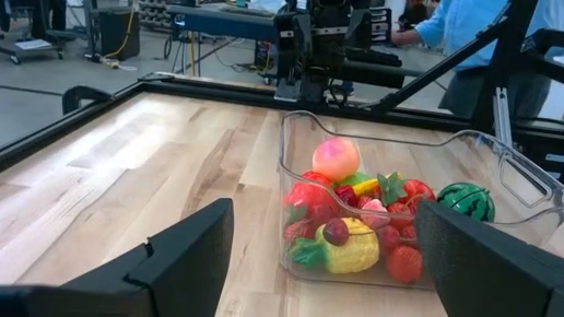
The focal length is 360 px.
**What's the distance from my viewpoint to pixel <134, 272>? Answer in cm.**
In camera coordinates, pixel <134, 272> has a depth of 6cm.

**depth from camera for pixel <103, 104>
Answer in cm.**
The range from the camera to pixel <103, 104> is 49cm.

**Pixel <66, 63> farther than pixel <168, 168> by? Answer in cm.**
Along the optical axis, pixel <66, 63> lies beyond pixel <168, 168> by 249cm.

